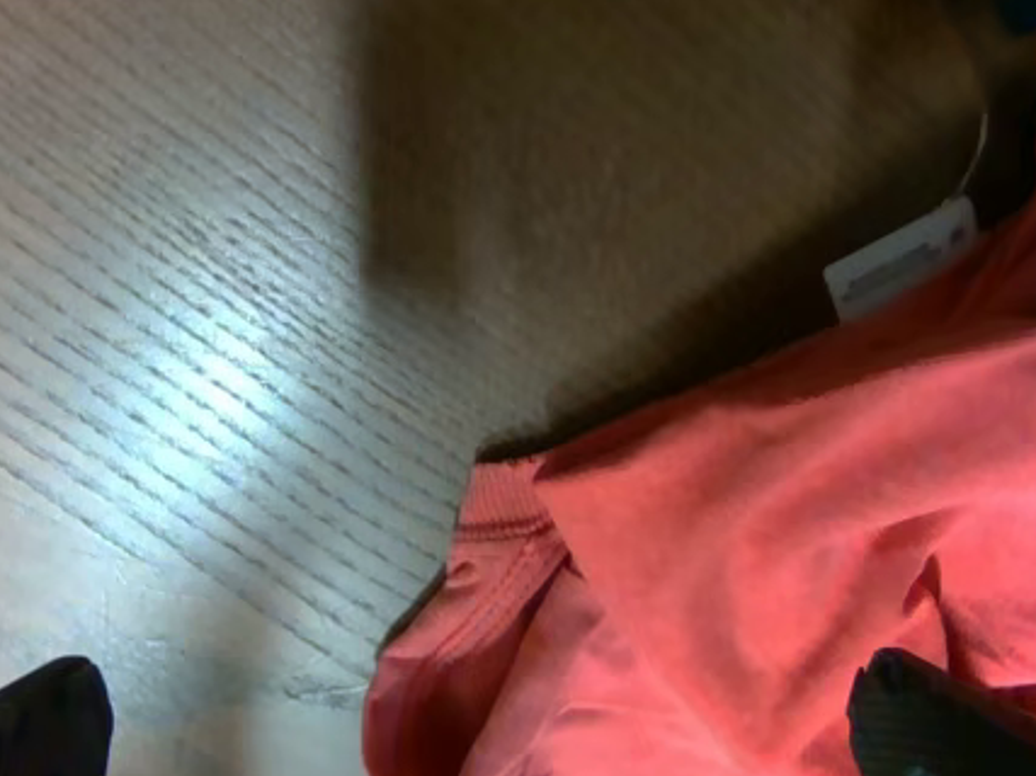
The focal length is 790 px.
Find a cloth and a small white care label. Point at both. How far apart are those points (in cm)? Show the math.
Cloth: pixel (947, 488), depth: about 13.7 cm
Small white care label: pixel (903, 258), depth: about 16.3 cm
Gap in the image plane: about 4.6 cm
Depth gap = 16.3 - 13.7 = 2.6 cm
Total distance = sqrt(gap in the image plane^2 + depth gap^2) = sqrt(4.6^2 + 2.6^2) = 5.3 cm
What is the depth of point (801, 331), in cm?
16.9
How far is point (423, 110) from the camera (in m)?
0.15
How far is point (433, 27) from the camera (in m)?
0.14
